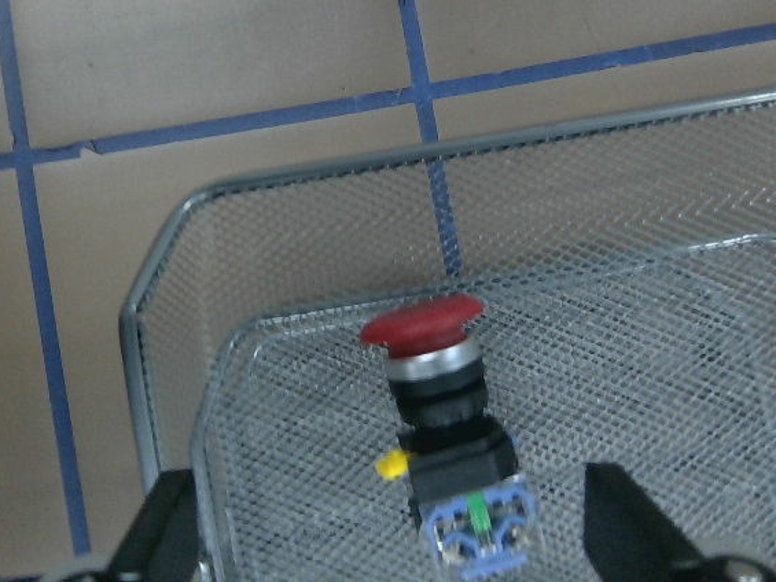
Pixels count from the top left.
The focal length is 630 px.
Q1. Quick question, how long is the red cap @ <426, 327>? Tell me briefly.
A1. The estimated length of the red cap @ <426, 327> is 5.0 cm.

